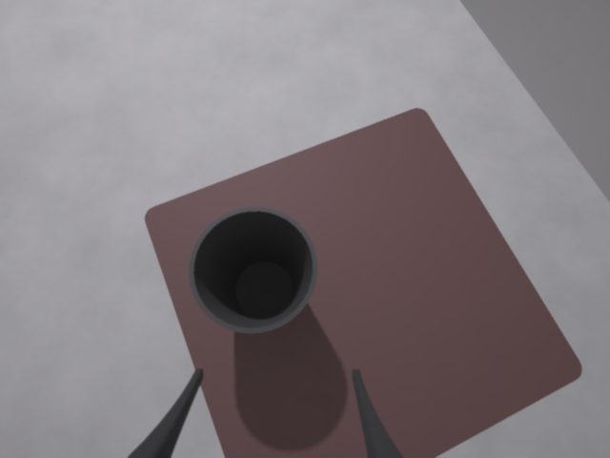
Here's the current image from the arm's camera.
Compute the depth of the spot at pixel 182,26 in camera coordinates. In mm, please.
It's roughly 406 mm from the lens.

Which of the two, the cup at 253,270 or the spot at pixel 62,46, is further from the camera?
That's the spot at pixel 62,46.

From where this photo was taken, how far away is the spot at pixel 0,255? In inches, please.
About 12.8 in from the camera.

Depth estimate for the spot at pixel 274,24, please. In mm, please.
412 mm.

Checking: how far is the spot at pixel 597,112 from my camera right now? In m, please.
The spot at pixel 597,112 sits about 1.246 m away.

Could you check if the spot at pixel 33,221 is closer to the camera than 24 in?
Yes.

